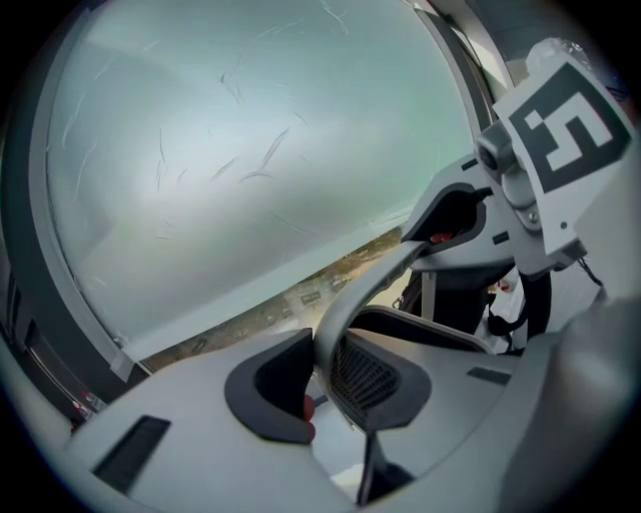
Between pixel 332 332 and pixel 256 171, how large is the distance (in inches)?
9.39

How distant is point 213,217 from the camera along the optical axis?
19.9 centimetres

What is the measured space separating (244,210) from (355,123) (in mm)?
274

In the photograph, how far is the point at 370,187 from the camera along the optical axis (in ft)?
0.974

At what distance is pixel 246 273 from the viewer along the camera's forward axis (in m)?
0.243

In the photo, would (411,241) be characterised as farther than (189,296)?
No

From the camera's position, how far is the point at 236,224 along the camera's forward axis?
0.216 m

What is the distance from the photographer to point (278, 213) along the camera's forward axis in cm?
23.9

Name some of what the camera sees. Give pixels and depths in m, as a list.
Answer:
- thin grey handle [373, 286]: 0.105 m

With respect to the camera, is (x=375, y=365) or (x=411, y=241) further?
(x=411, y=241)

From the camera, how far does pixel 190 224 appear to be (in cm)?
18.7

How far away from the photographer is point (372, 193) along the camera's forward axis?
0.303 m

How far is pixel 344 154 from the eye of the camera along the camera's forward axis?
0.835 feet

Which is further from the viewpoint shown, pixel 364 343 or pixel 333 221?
pixel 333 221

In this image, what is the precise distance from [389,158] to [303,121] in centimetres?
20.8

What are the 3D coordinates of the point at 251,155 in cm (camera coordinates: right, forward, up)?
(-10.7, 19.6, 15.5)

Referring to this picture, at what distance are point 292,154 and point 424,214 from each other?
215 mm

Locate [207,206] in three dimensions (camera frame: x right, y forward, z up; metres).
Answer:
(-0.171, 0.191, 0.075)
